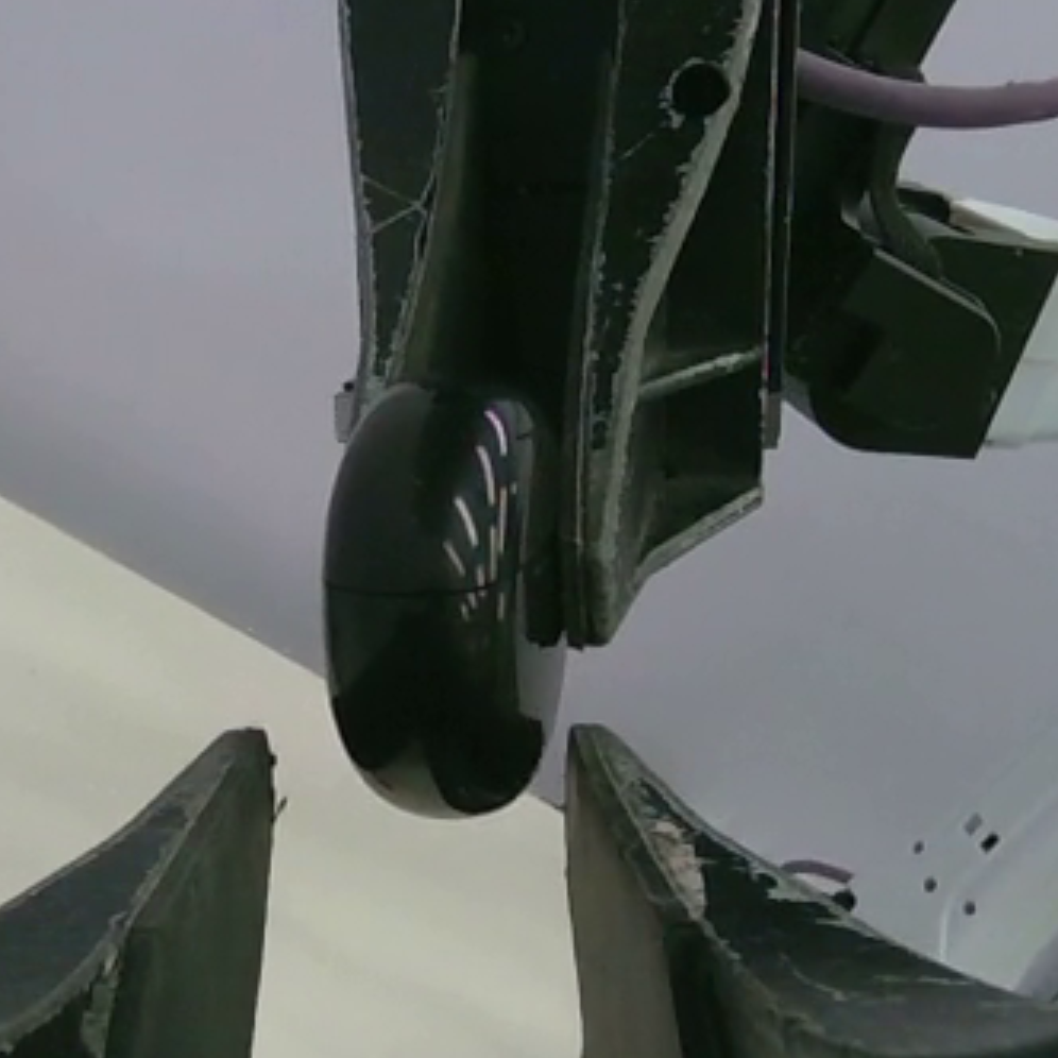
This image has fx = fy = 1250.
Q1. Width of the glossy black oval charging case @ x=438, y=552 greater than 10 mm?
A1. yep

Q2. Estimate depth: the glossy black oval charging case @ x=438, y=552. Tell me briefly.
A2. The distance from the camera to the glossy black oval charging case @ x=438, y=552 is 124 mm.

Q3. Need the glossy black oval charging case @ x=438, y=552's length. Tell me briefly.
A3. End to end, the glossy black oval charging case @ x=438, y=552 spans about 47 mm.

